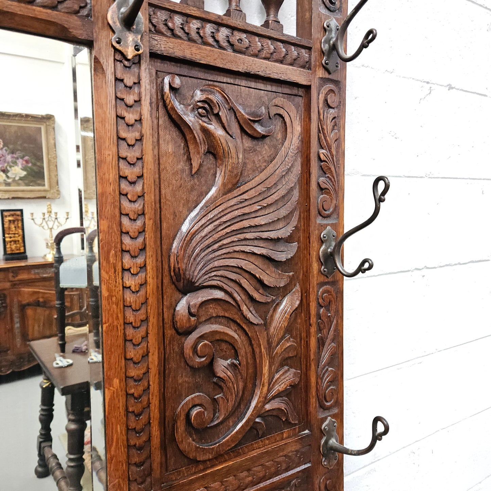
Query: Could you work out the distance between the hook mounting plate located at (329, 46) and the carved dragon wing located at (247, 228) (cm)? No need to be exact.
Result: about 29 cm
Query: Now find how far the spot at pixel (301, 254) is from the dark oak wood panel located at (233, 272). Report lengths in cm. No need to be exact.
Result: about 12 cm
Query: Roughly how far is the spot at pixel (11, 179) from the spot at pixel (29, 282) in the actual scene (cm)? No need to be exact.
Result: about 12 cm
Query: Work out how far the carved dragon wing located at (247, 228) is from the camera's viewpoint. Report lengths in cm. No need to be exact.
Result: about 86 cm
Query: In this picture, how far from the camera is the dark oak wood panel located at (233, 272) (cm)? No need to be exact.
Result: about 85 cm
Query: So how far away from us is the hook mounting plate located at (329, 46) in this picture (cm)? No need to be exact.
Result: about 90 cm
